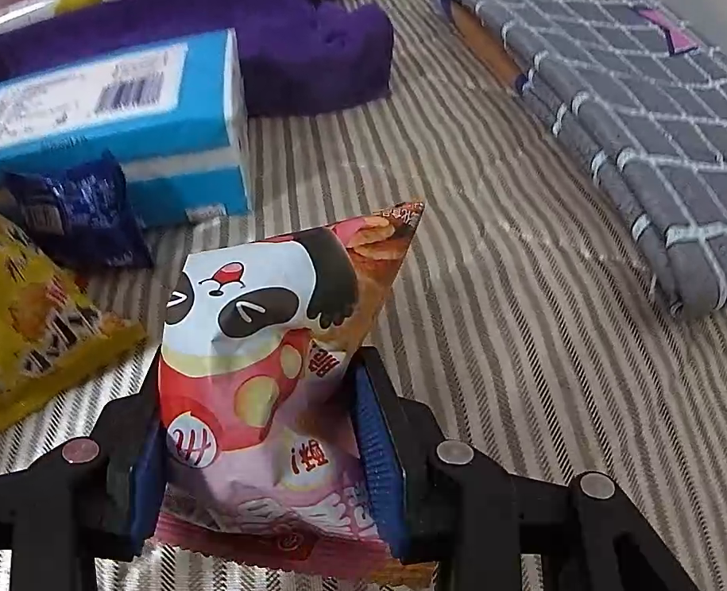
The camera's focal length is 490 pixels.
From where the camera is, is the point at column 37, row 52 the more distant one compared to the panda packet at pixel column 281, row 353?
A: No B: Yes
B: Yes

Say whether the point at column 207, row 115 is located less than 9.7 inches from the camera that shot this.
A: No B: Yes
B: Yes

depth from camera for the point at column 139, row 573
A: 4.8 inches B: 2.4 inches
A: 4.8 inches

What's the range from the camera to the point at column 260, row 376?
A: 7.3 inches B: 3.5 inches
B: 3.5 inches

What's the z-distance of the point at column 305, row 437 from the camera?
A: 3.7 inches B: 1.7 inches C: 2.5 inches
A: 3.7 inches

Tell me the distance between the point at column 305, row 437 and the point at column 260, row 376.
0.6 inches

